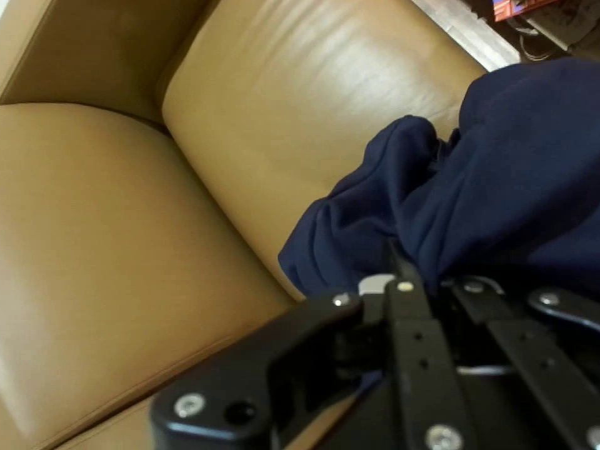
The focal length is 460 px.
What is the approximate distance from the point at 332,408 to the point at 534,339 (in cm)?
5.4

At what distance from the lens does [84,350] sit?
626 millimetres

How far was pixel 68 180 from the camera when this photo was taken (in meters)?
0.79

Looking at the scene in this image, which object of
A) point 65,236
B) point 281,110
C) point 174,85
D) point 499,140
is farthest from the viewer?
point 174,85

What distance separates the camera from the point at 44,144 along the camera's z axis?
81.6 cm

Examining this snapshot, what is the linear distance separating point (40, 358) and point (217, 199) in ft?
1.37

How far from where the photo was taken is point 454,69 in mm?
690

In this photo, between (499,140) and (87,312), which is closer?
(499,140)

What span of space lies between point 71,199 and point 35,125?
18.2 cm

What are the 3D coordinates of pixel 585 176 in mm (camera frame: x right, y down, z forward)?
(78, -13, 120)

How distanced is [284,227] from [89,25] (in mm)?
498

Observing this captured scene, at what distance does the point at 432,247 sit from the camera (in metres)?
0.13

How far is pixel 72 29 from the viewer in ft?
2.74

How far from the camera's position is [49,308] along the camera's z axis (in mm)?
644

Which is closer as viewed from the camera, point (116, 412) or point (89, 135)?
point (116, 412)

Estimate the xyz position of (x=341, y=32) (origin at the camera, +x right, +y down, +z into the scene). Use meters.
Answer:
(0.071, -0.326, 0.771)

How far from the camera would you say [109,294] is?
0.68 metres

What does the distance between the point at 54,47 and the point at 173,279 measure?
47.1 cm

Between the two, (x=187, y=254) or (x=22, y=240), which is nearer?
(x=22, y=240)

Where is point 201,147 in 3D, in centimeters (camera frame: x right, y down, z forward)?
(-19.5, -15.6, 93.5)

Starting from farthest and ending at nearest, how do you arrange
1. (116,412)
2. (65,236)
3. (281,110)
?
(281,110), (65,236), (116,412)

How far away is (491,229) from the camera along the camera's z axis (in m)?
0.12

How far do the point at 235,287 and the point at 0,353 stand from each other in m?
0.34
